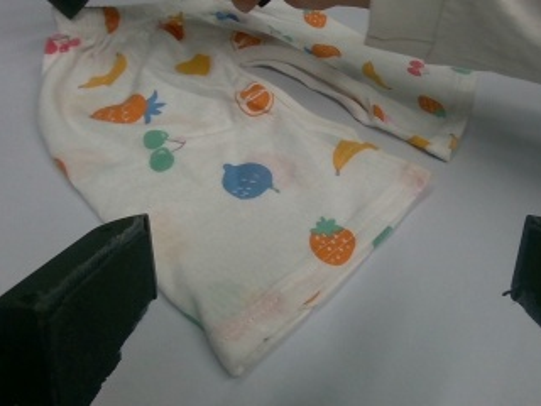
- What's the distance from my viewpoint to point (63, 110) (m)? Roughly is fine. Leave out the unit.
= 0.23
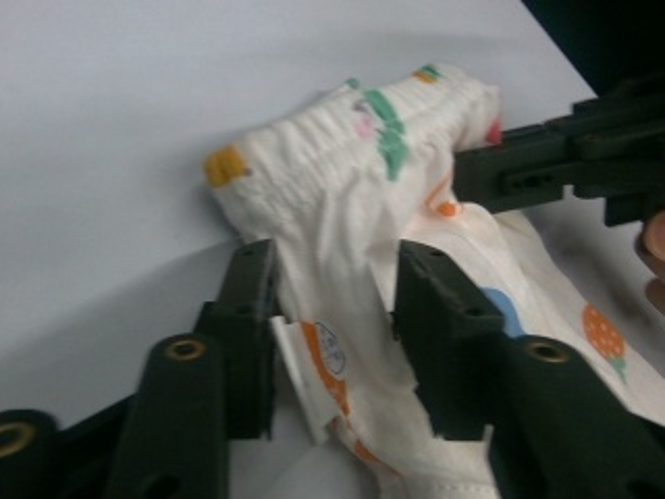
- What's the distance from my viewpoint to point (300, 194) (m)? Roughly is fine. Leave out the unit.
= 0.10
